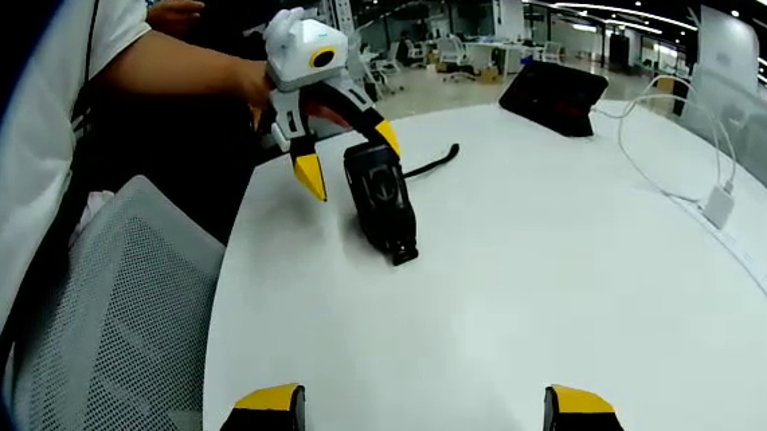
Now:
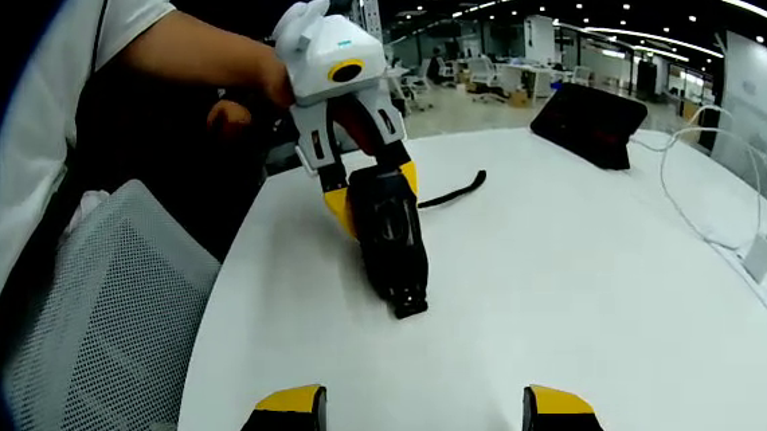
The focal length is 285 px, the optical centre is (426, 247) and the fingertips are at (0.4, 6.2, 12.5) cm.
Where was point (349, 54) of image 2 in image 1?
[327, 43]
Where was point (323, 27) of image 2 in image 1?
[303, 26]
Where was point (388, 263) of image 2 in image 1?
[382, 221]
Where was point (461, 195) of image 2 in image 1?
[437, 166]
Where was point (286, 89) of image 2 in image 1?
[268, 82]
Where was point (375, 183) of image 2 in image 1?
[367, 155]
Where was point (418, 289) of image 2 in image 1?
[409, 239]
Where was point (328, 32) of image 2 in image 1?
[308, 29]
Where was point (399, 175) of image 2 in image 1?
[388, 147]
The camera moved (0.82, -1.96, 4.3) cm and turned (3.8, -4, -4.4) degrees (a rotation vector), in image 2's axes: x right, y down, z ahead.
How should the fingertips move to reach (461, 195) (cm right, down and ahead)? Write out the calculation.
Match in image 1: (437, 166)
Lens distortion: small
Without the rotation = (437, 166) rotated by (-3.8, 4, 4.4) degrees = (462, 187)
Parallax in y = 187 - 195 = -8 px, too small to triangulate
Depth: about 33.3 cm
Right of the camera = (x - centre x) * depth / focal length = (461 - 426) * 33.3 / 285 = 4.1 cm
Down from the camera = (y - centre y) * depth / focal length = (195 - 247) * 33.3 / 285 = -6.1 cm
Offset = (right, down, depth) - fingertips = (4.1, -6.1, 33.3) - (0.4, 6.2, 12.5) = (3.7, -12.3, 20.8) cm
Between the fingers? no
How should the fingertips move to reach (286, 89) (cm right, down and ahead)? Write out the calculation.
Match in image 1: (268, 82)
Lens distortion: too large to triangulate
Depth: about 20.8 cm
Right of the camera: about -12.8 cm
Down from the camera: about -14.5 cm
Offset = (right, down, depth) - fingertips = (-12.8, -14.5, 20.8) - (0.4, 6.2, 12.5) = (-13.2, -20.7, 8.3) cm
Between the fingers? no
